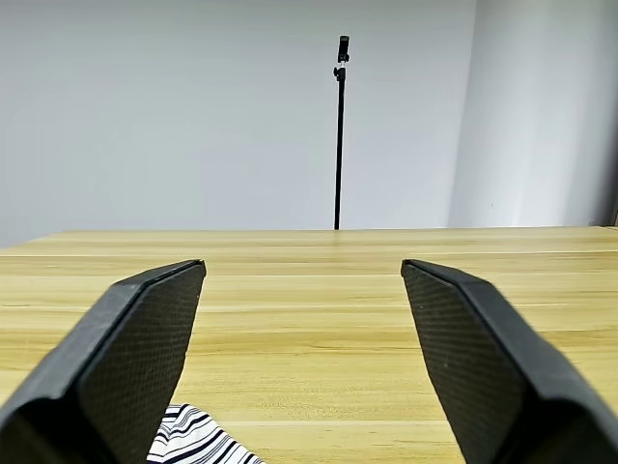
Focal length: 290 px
How much is the distance from the thin black stand near (340, 127) to the point at (464, 438)? (Unit: cm) Leave out the unit.
Answer: 108.1
Determine the distance from the point at (451, 403) to the point at (377, 411). (Unit: cm) Leave out the unit.
Answer: 21.0
What's the 3D distance the point at (250, 330) to the point at (127, 345)? (Unit: cm) Leave out the unit.
Answer: 34.0
Next, the distance between the point at (585, 258) and the point at (345, 446). (Unit: cm) Leave out the unit.
Answer: 75.9
At what distance from the camera does the thin black stand near (340, 127) appear? (Unit: cm) Leave out the unit.
Answer: 103.7
How far back from the lens is the point at (127, 345)? (Unit: cm) Leave out the unit.
Answer: 6.2
Find the depth of the point at (377, 411). (Unit: cm) Leave out the unit.
Answer: 25.7
